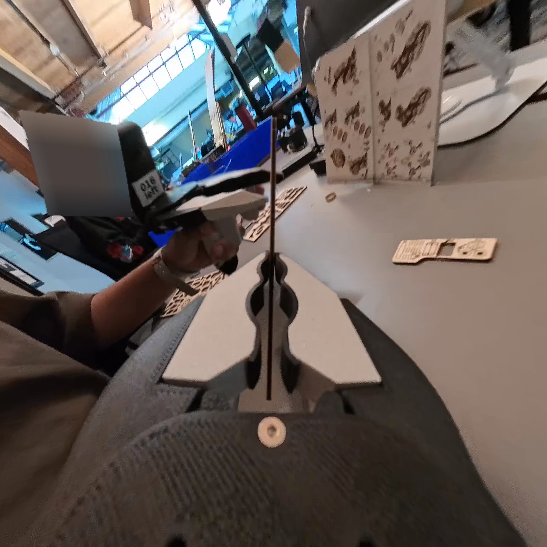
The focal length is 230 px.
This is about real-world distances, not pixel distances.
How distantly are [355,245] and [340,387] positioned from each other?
0.226m

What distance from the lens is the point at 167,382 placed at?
64 mm

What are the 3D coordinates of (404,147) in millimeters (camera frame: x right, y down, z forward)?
(154, -149, 271)

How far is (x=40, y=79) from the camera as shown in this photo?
3.974 metres

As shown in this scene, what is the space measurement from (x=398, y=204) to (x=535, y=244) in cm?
13.2

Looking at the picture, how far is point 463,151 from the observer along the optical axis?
0.877ft

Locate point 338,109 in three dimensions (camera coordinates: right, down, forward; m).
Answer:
(0.090, -0.228, 0.319)

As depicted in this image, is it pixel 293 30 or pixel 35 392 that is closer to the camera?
pixel 35 392

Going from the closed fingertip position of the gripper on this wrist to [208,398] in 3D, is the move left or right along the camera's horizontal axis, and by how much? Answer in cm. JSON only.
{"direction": "left", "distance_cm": 1.7}

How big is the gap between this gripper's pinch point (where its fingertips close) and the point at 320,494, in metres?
0.124

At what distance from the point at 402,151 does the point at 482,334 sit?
23.0 centimetres

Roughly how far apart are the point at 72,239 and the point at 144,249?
336mm

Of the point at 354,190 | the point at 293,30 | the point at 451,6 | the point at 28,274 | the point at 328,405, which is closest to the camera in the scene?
the point at 328,405

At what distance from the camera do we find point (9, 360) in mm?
250

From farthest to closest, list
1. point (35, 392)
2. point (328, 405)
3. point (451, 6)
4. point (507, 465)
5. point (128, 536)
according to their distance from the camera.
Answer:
point (35, 392) > point (451, 6) > point (507, 465) > point (328, 405) > point (128, 536)

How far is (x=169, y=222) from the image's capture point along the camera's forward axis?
9.24 inches

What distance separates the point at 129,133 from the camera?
23.3cm

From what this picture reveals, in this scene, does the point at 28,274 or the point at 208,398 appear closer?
the point at 208,398

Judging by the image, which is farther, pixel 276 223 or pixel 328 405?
pixel 276 223

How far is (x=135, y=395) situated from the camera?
6.0cm

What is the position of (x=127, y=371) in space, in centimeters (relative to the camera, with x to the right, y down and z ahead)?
(-4.2, 2.8, 6.6)

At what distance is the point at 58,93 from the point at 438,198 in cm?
671.1

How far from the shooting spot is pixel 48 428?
230 millimetres

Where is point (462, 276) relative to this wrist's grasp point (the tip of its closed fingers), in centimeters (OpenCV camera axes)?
(14.1, 1.6, 1.9)

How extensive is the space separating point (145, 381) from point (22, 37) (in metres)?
5.854

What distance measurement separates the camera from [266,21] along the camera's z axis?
6.979 ft

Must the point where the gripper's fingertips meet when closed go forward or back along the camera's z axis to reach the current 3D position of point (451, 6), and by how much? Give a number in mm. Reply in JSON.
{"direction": "forward", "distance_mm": 45}
